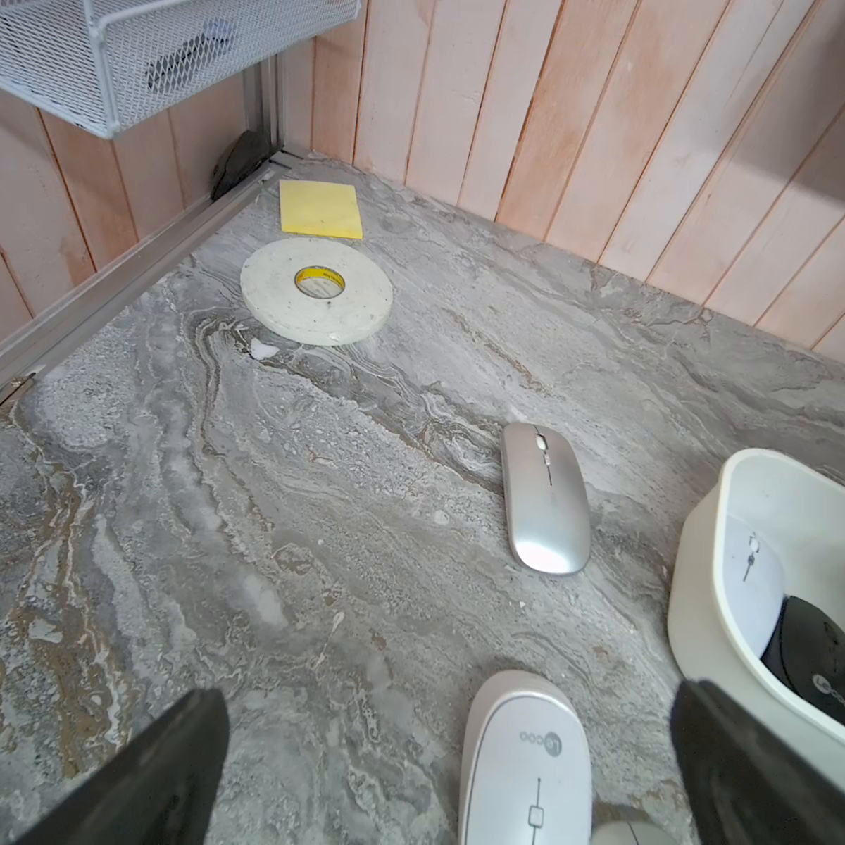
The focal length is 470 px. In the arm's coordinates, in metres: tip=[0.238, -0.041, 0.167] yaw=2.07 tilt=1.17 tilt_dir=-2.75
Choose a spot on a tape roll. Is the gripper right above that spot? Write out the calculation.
Tape roll: at (315, 292)
Spot straight below the gripper: (367, 781)
Error right in the image: about -0.077 m
Error up in the image: about 0.315 m
Image right, in the arm's axes = (cos(yaw), sin(yaw)) = (cos(2.07), sin(2.07)) = (-0.479, 0.878)
Image up, in the arm's axes = (-sin(yaw), cos(yaw)) = (-0.878, -0.479)
Move = error right * image right + error up * image up = -0.077 * (-0.479, 0.878) + 0.315 * (-0.878, -0.479) = (-0.240, -0.218) m
Target = tip + move = (0.238, -0.041) + (-0.240, -0.218) = (-0.002, -0.259) m
Distance to move = sqrt((-0.240)^2 + (-0.218)^2) = 0.324 m
Lined up (within 0.02 m)? 0.324 >= 0.02, so no
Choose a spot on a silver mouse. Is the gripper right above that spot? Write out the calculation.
Silver mouse: at (548, 510)
Spot straight below the gripper: (367, 781)
Error right in the image: about 0.097 m
Error up in the image: about 0.129 m
Image right, in the arm's axes = (cos(yaw), sin(yaw)) = (cos(2.07), sin(2.07)) = (-0.479, 0.878)
Image up, in the arm's axes = (-sin(yaw), cos(yaw)) = (-0.878, -0.479)
Move = error right * image right + error up * image up = 0.097 * (-0.479, 0.878) + 0.129 * (-0.878, -0.479) = (-0.160, 0.023) m
Target = tip + move = (0.238, -0.041) + (-0.160, 0.023) = (0.078, -0.018) m
Distance to move = sqrt((-0.160)^2 + 0.023^2) = 0.162 m
Lined up (within 0.02 m)? 0.162 >= 0.02, so no
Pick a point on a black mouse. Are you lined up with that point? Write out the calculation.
Black mouse: at (817, 658)
Spot straight below the gripper: (367, 781)
Error right in the image: about 0.247 m
Error up in the image: about 0.053 m
Image right, in the arm's axes = (cos(yaw), sin(yaw)) = (cos(2.07), sin(2.07)) = (-0.479, 0.878)
Image up, in the arm's axes = (-sin(yaw), cos(yaw)) = (-0.878, -0.479)
Move = error right * image right + error up * image up = 0.247 * (-0.479, 0.878) + 0.053 * (-0.878, -0.479) = (-0.165, 0.191) m
Target = tip + move = (0.238, -0.041) + (-0.165, 0.191) = (0.073, 0.150) m
Distance to move = sqrt((-0.165)^2 + 0.191^2) = 0.252 m
Lined up (within 0.02 m)? 0.252 >= 0.02, so no
